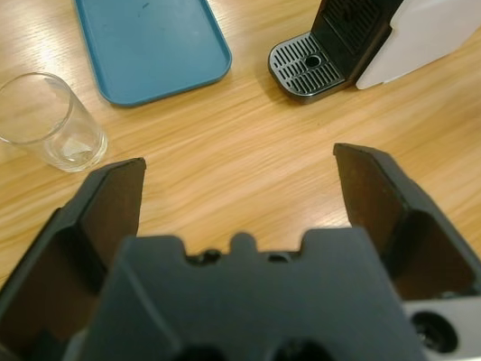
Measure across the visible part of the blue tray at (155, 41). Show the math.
Physical span ≈ 17.1 cm
Edge pixels: (87, 44), (209, 9)
Span in the image = √((209 − 87)² + (44 − 9)²) = 127 px
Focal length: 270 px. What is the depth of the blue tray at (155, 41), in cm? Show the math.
Depth = focal length × physical span ÷ span in the image = 270 × 17.1 ÷ 127 = 36.4 cm
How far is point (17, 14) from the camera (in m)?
0.36
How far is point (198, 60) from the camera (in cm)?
35.3
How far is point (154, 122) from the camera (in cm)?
32.4
